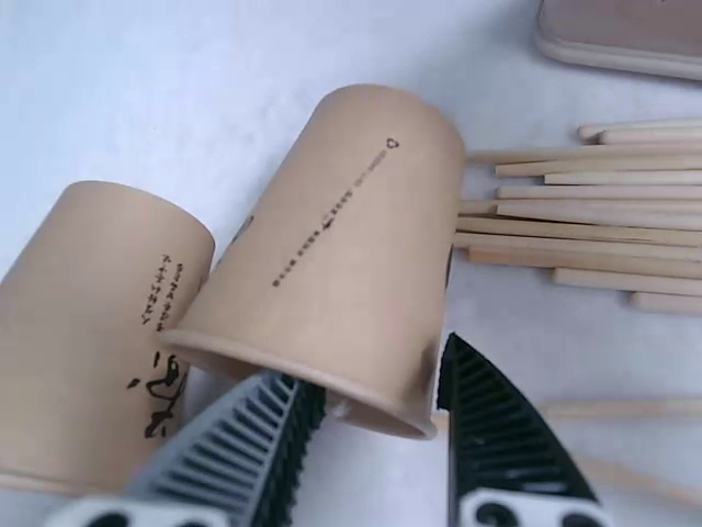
Looking through the camera, point [139, 351] is about 12.6 cm away.
The depth of point [414, 82] is 18.3 cm.
Depth-wise, of point [551, 232] and point [255, 87], the nearer is point [551, 232].
Of point [170, 38] and point [129, 372], the shallower in depth is point [129, 372].
